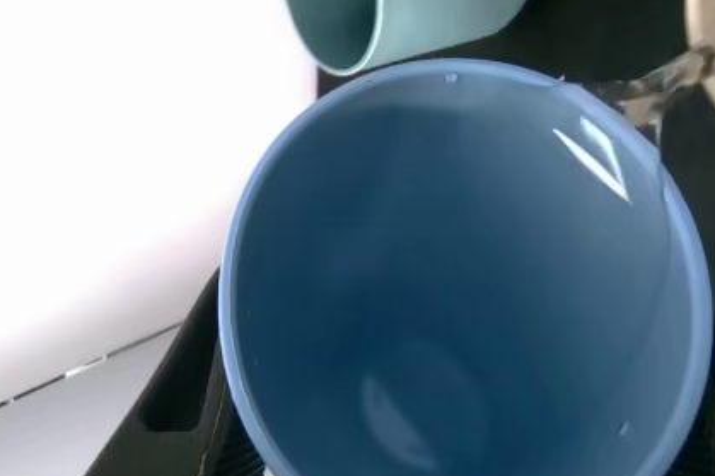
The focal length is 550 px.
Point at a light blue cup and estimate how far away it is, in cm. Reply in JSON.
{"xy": [465, 307], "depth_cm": 12.2}
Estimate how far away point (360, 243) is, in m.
0.111
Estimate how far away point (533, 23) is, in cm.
27.3
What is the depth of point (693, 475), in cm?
8.4
